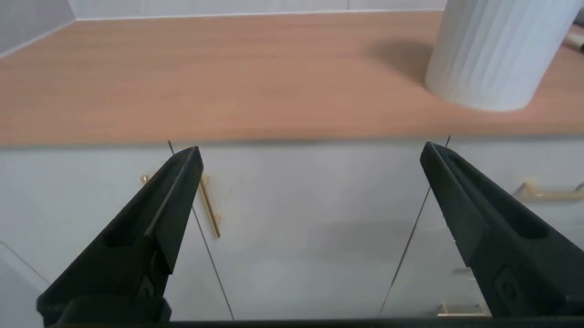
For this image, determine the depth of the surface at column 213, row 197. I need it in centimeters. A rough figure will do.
47
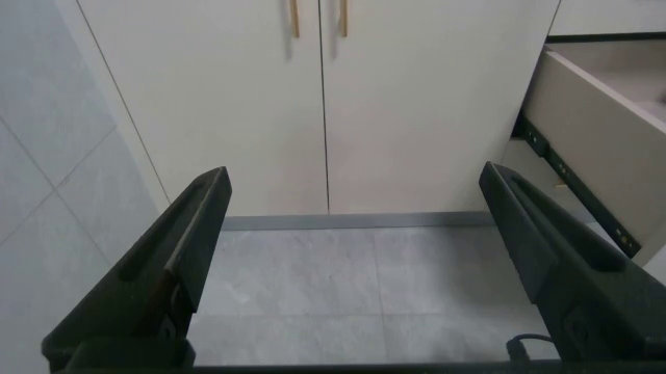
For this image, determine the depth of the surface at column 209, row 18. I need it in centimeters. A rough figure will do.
56
